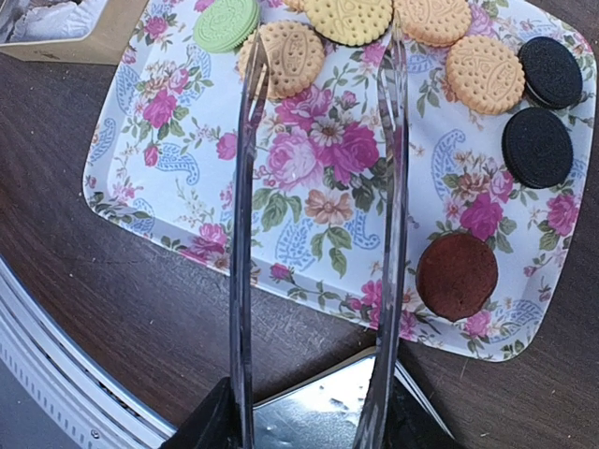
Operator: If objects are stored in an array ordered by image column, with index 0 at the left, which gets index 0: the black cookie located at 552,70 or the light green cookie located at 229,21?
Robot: the light green cookie
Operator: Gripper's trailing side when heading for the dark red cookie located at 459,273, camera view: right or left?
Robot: left
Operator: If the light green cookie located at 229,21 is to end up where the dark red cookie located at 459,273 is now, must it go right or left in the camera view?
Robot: right
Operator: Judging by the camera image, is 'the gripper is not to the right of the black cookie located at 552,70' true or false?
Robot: true
